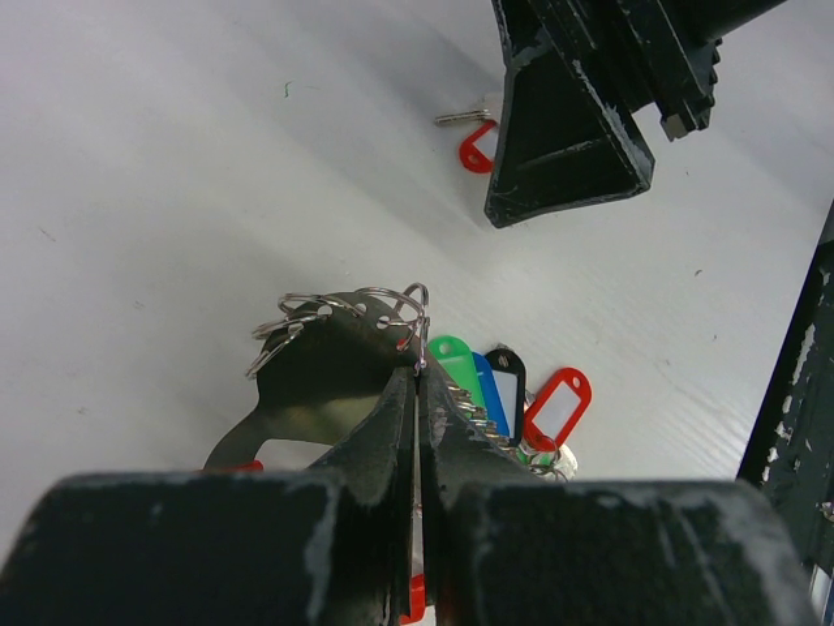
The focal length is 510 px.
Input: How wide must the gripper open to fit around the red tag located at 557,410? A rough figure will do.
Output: Probably around 24 mm.
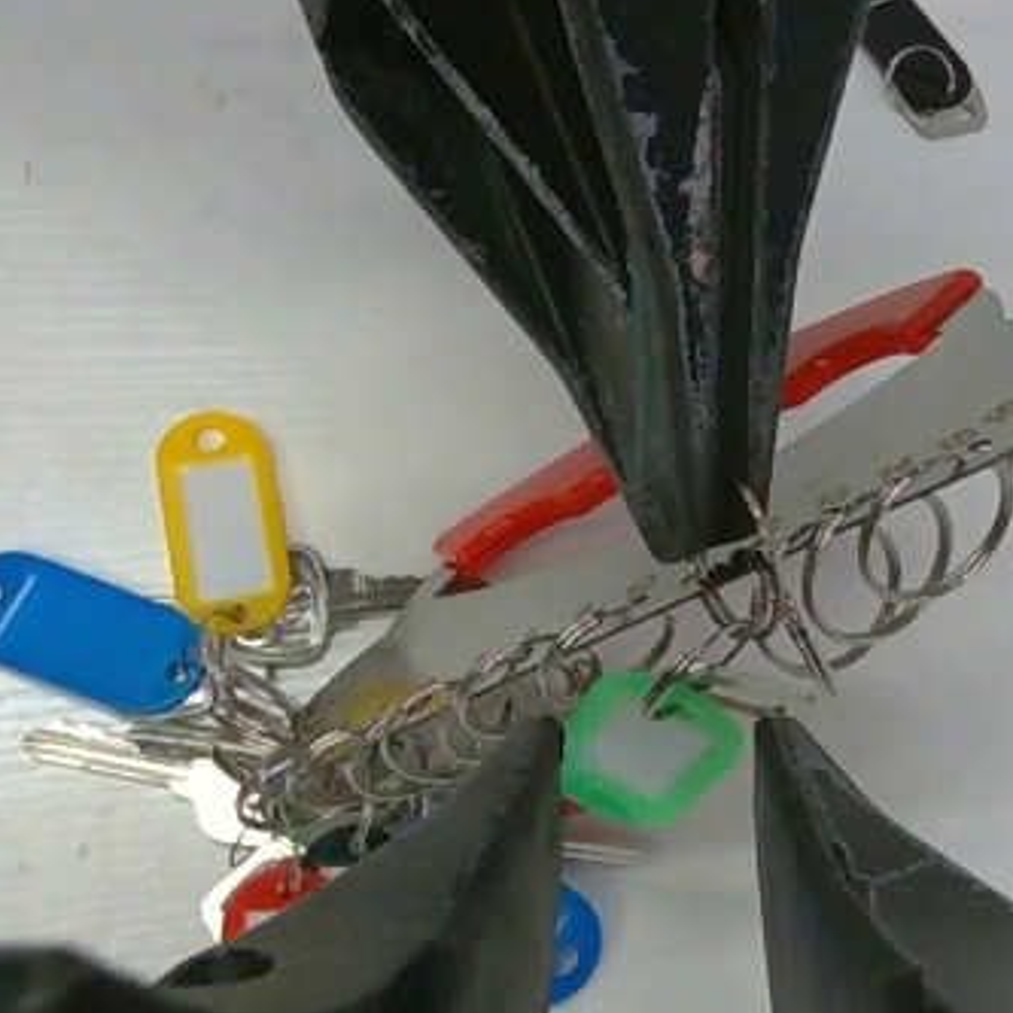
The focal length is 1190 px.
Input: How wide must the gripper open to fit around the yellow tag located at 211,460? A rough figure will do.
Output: Probably around 22 mm.
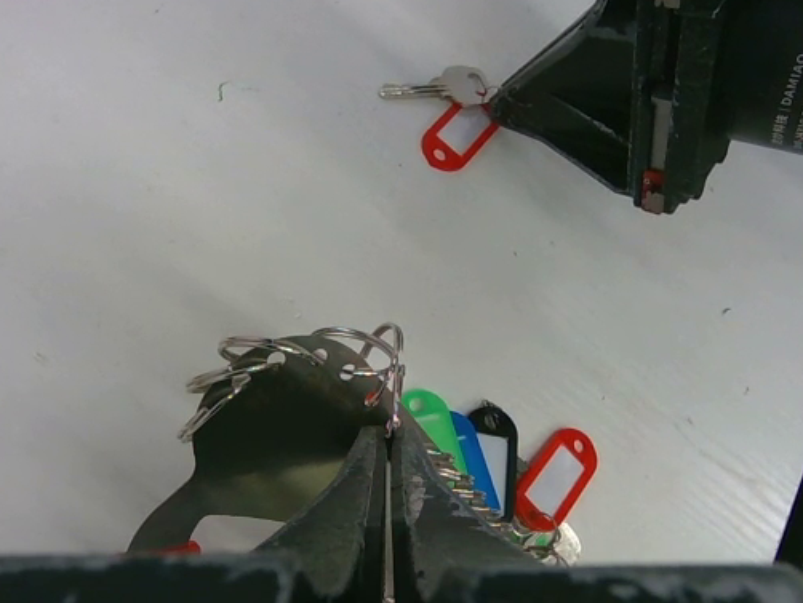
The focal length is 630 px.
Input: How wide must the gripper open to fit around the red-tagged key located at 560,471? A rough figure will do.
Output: Probably around 23 mm.
